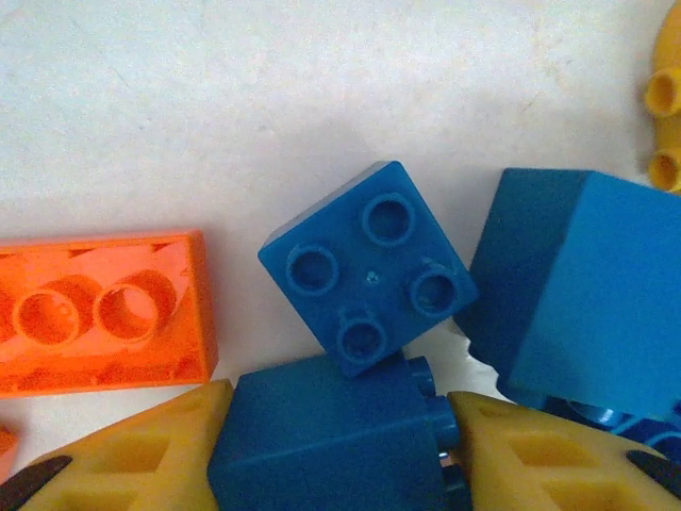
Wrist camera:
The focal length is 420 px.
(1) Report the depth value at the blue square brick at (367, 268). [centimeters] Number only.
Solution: 8
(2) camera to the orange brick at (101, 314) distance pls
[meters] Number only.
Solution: 0.09
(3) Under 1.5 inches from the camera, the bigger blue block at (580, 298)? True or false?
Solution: false
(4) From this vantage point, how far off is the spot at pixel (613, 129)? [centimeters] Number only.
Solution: 10
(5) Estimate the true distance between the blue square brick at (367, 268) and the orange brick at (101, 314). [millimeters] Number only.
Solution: 56
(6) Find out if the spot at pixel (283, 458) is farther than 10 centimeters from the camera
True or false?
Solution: false
